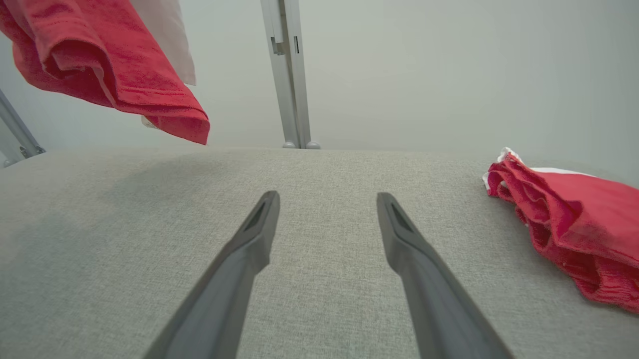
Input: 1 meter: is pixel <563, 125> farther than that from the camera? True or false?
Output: False.
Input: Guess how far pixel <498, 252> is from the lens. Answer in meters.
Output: About 0.20 meters.
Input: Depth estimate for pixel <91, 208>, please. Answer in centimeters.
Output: About 29 centimeters.
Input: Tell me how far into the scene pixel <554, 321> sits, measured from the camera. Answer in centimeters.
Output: About 16 centimeters.
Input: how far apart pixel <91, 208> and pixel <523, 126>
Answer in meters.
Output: About 0.85 meters.
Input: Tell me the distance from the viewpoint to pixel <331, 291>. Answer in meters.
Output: About 0.18 meters.
